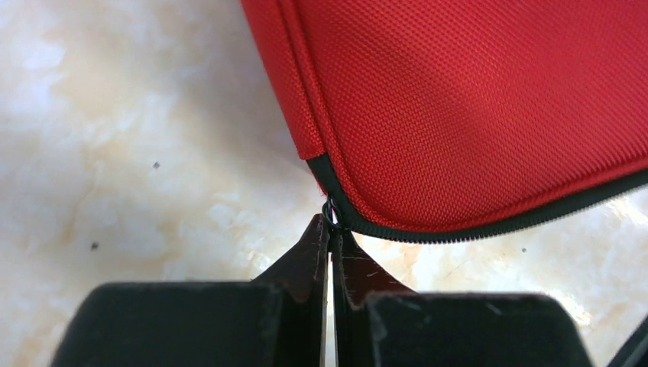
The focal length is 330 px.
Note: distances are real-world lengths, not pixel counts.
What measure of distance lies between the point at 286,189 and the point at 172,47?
10.6cm

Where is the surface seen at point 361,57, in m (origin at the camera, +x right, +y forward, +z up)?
(0.011, 0.117, 0.044)

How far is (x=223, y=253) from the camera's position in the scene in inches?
8.37

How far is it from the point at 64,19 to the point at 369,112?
7.19 inches

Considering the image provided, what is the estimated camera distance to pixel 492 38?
10.8 cm

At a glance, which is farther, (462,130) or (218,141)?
(218,141)

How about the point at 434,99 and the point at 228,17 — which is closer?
the point at 434,99

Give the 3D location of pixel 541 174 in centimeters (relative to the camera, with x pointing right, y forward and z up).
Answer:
(7.4, 11.4, 0.3)

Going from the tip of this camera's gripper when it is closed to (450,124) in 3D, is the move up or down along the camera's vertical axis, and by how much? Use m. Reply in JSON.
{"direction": "up", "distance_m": 0.040}

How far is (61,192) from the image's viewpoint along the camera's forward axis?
0.194 metres

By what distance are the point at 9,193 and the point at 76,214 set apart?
3.7 cm

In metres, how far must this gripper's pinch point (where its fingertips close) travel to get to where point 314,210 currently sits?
0.066

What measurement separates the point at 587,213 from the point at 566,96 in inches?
6.82

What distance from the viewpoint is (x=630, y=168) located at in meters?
0.117

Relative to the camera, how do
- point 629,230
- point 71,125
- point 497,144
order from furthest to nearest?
point 629,230
point 71,125
point 497,144

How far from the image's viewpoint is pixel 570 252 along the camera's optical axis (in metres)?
0.243

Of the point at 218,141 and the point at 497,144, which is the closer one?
the point at 497,144

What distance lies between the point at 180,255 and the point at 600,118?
0.734ft

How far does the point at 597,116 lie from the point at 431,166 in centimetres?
6.1

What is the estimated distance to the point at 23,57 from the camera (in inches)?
7.10

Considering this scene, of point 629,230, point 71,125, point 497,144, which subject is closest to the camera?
point 497,144

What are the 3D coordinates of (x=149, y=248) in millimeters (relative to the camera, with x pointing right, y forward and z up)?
(-113, 207, -41)

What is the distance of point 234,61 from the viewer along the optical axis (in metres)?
0.194

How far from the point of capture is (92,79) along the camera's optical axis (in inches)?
7.33

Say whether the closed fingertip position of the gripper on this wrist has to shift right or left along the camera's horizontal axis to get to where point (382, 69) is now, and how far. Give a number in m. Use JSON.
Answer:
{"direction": "right", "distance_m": 0.019}

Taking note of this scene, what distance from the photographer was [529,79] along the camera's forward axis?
11.2 centimetres

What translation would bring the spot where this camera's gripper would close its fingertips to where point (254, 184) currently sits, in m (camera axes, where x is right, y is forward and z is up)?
(-0.047, 0.058, 0.019)
